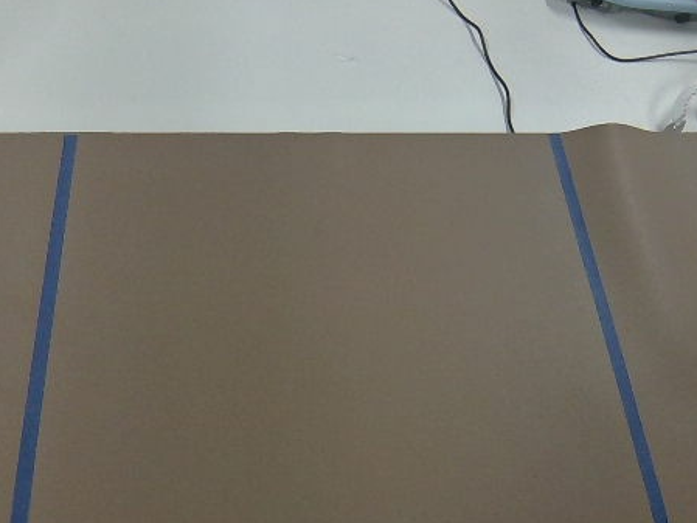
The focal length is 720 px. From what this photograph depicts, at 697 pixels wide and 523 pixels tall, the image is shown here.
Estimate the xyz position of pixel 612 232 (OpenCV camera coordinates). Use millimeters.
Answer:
(211, -24, 576)

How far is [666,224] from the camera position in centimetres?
58.6

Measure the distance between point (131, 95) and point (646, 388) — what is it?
558 mm

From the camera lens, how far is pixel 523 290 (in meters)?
0.54

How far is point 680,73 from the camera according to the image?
0.84m

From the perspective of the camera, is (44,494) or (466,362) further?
(466,362)

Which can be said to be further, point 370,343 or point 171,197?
point 171,197

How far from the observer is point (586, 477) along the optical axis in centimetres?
46.8

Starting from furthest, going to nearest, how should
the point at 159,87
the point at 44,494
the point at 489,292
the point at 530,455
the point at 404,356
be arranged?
1. the point at 159,87
2. the point at 489,292
3. the point at 404,356
4. the point at 530,455
5. the point at 44,494

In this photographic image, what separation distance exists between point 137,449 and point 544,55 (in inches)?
24.92

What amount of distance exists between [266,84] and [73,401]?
423 millimetres

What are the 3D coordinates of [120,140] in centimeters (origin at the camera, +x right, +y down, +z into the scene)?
(-18.0, -9.5, 58.2)

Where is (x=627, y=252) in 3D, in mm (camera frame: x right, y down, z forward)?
(221, -7, 567)

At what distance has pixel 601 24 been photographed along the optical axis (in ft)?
2.87

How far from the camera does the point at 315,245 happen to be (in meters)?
0.55

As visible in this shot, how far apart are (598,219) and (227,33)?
0.46 m

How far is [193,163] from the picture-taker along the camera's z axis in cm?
57.6

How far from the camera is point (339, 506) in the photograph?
445mm

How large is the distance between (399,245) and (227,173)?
147 mm

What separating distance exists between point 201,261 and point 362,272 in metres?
0.12

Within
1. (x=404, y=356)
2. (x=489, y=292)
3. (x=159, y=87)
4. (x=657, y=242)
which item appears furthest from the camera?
(x=159, y=87)

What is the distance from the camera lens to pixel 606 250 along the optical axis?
0.57 metres

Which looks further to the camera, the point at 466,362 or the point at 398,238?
the point at 398,238
